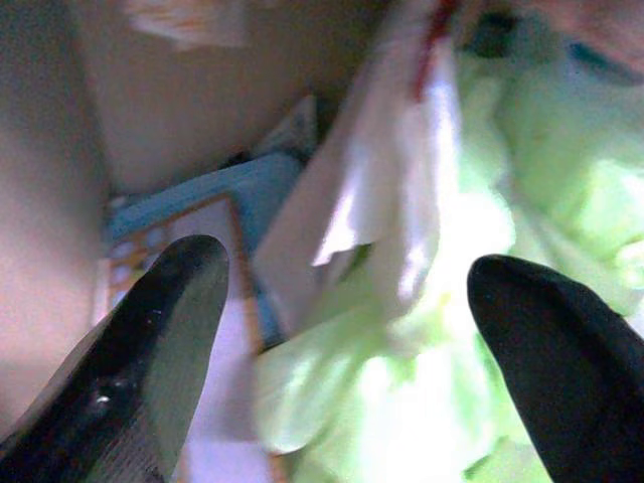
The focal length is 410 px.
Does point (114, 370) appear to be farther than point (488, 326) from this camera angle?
No

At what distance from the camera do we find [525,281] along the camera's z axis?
8.2cm

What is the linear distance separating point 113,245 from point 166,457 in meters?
0.507

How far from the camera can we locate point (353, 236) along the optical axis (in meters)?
0.264

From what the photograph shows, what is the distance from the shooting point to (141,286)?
2.89 inches

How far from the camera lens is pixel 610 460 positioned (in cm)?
6.2

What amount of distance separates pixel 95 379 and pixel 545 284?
3.02 inches

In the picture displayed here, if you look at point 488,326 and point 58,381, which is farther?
point 488,326

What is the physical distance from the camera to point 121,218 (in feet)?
1.695

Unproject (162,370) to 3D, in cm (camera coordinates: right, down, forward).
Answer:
(-2.5, 2.0, 6.5)

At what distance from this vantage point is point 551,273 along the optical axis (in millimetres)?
83

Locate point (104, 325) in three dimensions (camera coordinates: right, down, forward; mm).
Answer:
(-35, 13, 65)

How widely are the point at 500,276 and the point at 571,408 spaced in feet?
0.101

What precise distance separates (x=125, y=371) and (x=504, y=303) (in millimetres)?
74

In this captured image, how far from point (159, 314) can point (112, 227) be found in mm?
512

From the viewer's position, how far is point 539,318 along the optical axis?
0.075 meters

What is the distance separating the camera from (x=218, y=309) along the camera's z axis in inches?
3.89

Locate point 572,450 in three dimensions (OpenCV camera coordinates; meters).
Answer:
(0.042, 0.035, 0.069)

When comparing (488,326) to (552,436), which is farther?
(488,326)

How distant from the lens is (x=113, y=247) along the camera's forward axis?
1.690 ft

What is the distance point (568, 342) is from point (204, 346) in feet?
0.228
